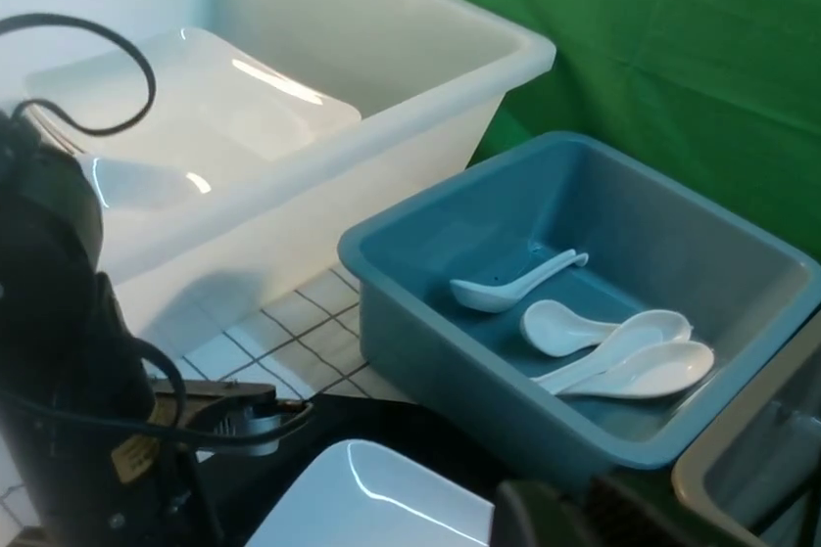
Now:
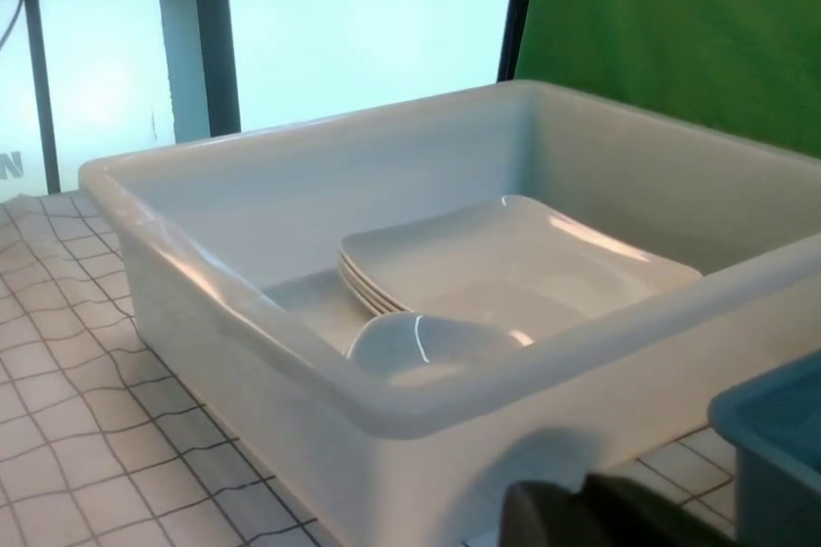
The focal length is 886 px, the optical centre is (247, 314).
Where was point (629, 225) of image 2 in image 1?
[302, 56]
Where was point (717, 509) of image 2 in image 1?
[348, 326]
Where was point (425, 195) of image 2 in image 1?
[108, 16]
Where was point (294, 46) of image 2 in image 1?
out of view
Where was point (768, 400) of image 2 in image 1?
[393, 232]
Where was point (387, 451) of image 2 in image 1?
hidden
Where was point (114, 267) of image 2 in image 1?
out of view
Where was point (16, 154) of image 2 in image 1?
out of view
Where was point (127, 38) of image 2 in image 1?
out of view
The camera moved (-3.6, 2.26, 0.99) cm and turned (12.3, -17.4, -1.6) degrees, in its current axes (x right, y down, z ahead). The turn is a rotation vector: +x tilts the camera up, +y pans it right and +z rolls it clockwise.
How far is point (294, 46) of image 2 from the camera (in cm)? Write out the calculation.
Match in image 1: out of view, so can't triangulate
Estimated depth ≈ 132.3 cm
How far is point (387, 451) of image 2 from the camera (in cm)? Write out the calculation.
Match in image 1: hidden, so can't triangulate
Estimated depth ≈ 44.0 cm
